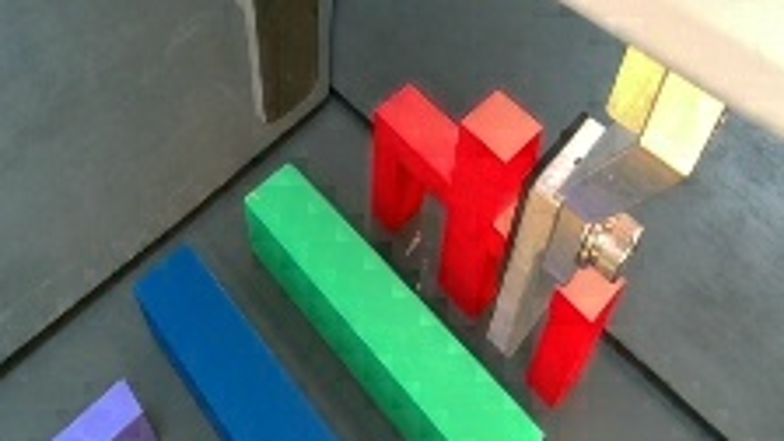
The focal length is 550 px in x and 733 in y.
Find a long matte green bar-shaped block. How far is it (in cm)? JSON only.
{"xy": [460, 421], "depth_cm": 27.1}
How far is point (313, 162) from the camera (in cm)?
40.8
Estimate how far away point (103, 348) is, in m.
0.334
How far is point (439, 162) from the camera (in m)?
0.310
